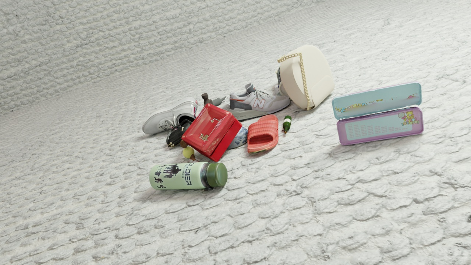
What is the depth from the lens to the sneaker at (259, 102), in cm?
127.6
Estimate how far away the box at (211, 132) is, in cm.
110.2
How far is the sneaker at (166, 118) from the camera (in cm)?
140.2
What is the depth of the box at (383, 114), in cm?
88.0
